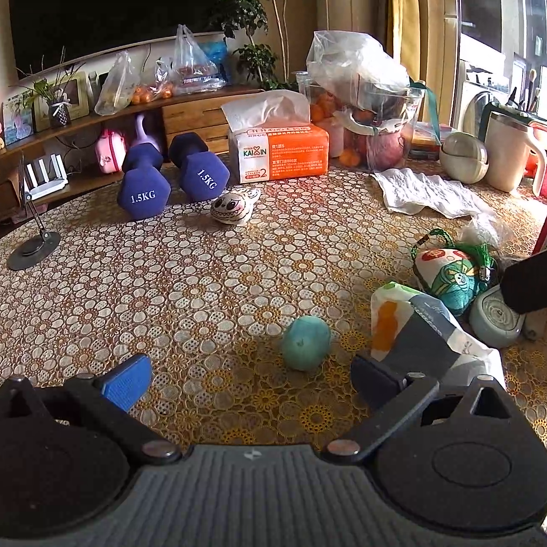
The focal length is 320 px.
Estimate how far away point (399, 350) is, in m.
0.16
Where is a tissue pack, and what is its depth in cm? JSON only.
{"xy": [274, 141], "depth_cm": 38.5}
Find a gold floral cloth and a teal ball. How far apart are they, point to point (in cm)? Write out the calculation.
Gold floral cloth: at (190, 291), depth ≈ 26.3 cm
Teal ball: at (305, 346), depth ≈ 18.8 cm
Offset across the image ≈ 8.9 cm
Depth offset = 26.3 - 18.8 = 7.5 cm
Distance = √(offset across the image² + depth offset²) = √(8.9² + 7.5²) = 11.6 cm
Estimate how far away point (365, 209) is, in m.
0.36
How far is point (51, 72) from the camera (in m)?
1.15
